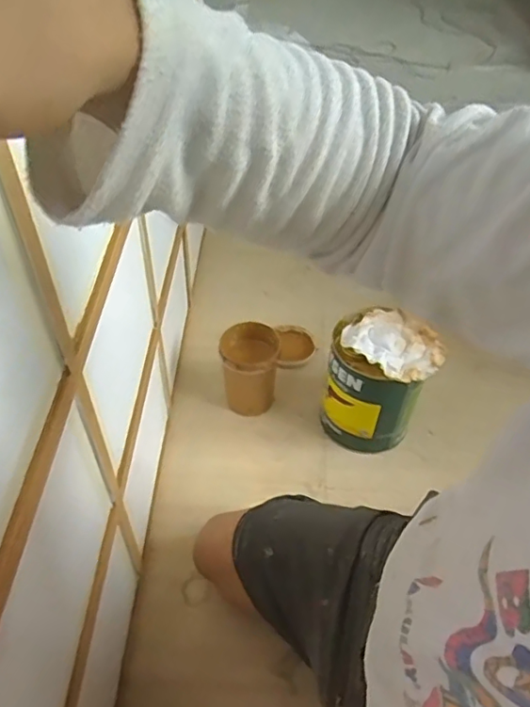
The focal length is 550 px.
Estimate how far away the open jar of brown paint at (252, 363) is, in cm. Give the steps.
Edges: (248, 321), (248, 416)
Actual span ≈ 17.5 cm
Apparent span = 416 − 321 = 95 px
Distance = focal length × actual span ÷ apparent span = 550 × 17.5 ÷ 95 = 101.3 cm
